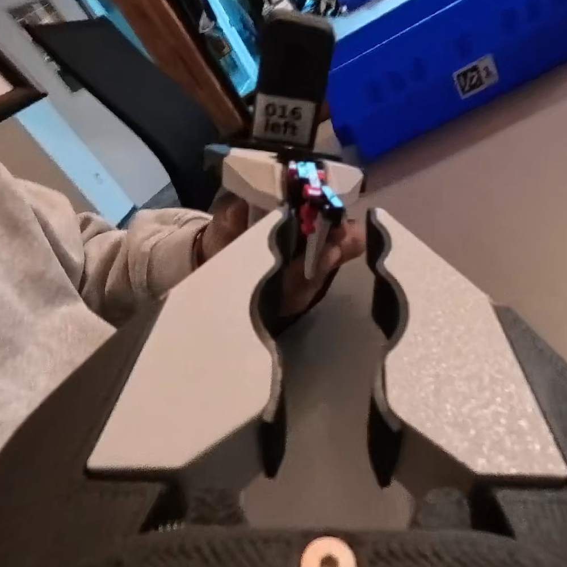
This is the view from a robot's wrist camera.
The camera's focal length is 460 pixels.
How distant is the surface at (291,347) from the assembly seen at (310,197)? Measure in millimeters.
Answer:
168 millimetres
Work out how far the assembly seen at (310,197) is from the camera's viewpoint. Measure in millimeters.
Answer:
157 millimetres
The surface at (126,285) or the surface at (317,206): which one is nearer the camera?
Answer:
The surface at (317,206)
